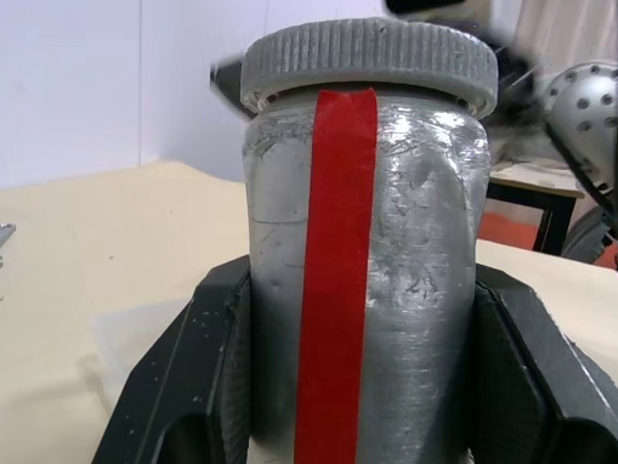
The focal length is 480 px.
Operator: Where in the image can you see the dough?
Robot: I don't see the dough anywhere in the frame.
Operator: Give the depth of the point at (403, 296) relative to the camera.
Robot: The distance from the camera to the point at (403, 296) is 2.8 inches.
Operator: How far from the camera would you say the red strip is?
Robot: The distance between the lens and the red strip is 2.7 inches.
